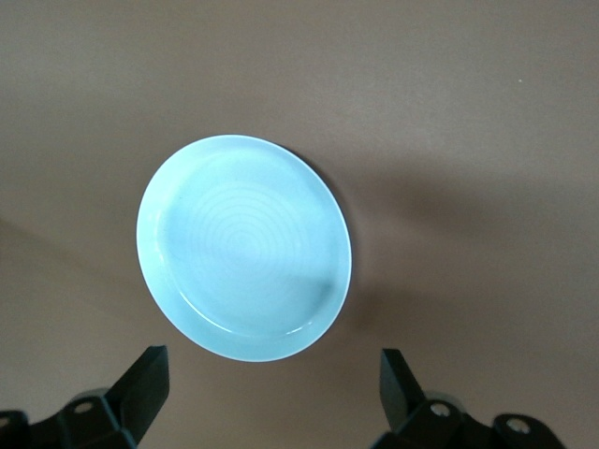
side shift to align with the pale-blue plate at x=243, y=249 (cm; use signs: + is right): -4
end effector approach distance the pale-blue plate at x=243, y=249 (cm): 14
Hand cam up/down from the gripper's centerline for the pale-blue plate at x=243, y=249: up
